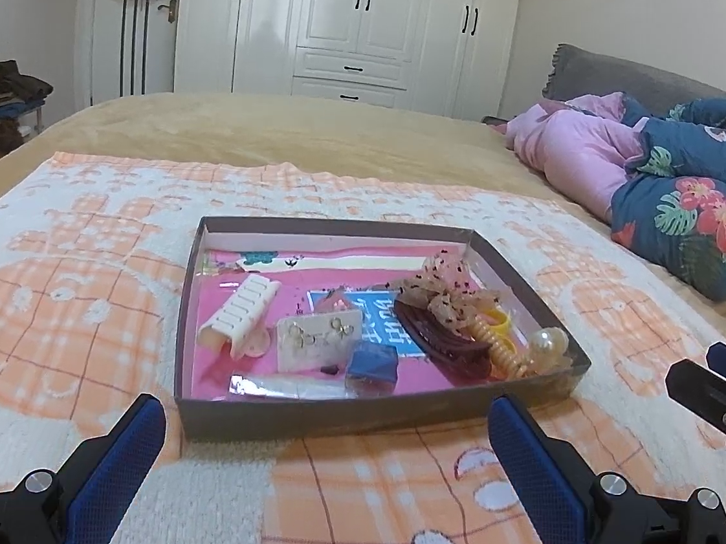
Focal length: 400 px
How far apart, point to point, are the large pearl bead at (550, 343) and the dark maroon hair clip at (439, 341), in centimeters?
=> It's about 9.2cm.
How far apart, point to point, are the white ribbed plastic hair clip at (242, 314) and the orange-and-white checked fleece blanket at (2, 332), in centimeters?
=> It's about 21.1cm.
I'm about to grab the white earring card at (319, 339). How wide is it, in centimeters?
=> My estimate is 4.3cm.
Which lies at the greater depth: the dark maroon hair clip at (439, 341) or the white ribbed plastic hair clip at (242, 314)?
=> That's the dark maroon hair clip.
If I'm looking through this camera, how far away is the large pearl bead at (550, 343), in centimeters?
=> Estimated at 27.5cm.
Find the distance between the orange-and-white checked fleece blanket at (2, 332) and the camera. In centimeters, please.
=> Maybe 24.6cm.
